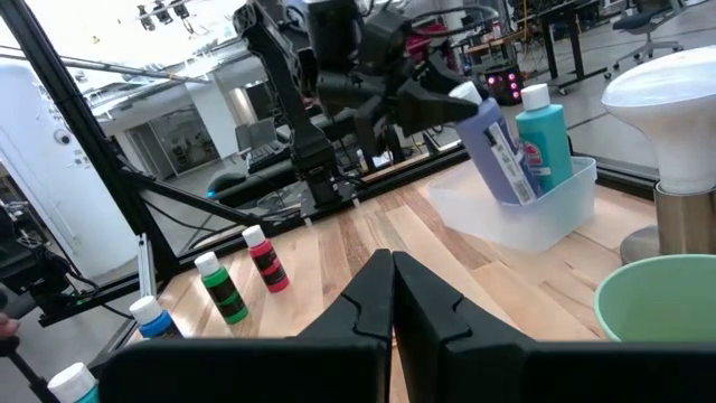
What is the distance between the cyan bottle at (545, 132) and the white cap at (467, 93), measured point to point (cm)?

About 9.8 cm

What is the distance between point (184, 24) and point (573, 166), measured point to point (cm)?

About 475.0 cm

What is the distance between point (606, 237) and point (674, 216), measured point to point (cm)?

About 10.2 cm

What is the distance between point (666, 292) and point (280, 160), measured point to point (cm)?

About 113.5 cm

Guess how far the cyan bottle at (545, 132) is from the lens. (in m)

About 0.386 m

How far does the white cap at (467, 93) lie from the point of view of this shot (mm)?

About 369 mm

